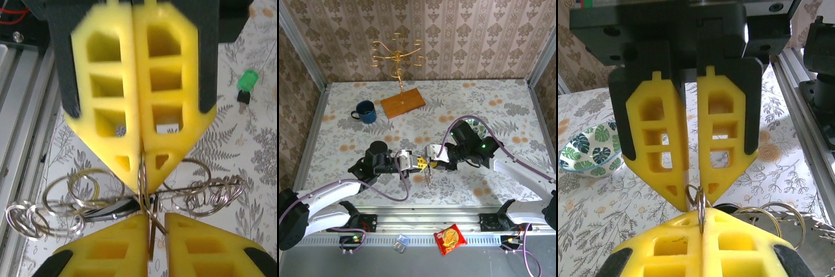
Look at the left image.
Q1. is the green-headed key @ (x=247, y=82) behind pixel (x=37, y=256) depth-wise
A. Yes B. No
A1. A. Yes

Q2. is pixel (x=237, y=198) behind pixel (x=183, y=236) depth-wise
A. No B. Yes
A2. B. Yes

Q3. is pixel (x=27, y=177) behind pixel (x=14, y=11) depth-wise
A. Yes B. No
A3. B. No

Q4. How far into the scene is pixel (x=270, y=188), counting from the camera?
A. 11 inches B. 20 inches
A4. A. 11 inches

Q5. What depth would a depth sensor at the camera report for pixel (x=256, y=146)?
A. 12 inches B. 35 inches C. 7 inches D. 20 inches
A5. A. 12 inches

